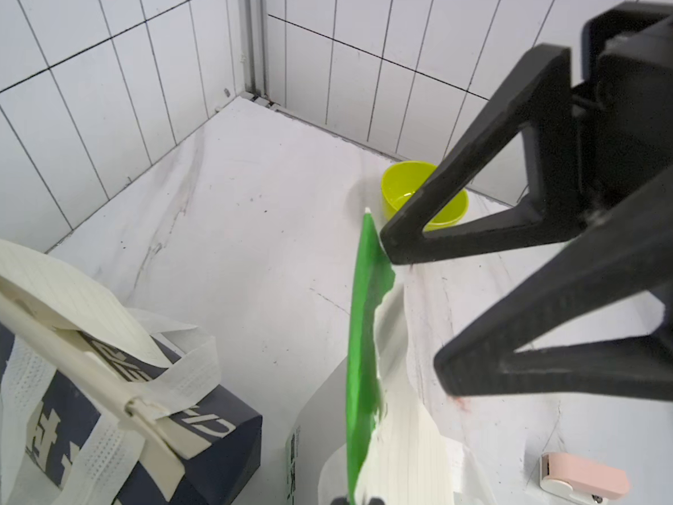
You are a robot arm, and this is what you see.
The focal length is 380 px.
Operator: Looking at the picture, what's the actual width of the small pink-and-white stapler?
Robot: About 4.2 centimeters across.
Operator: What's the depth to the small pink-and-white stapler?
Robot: Roughly 33.0 centimeters.
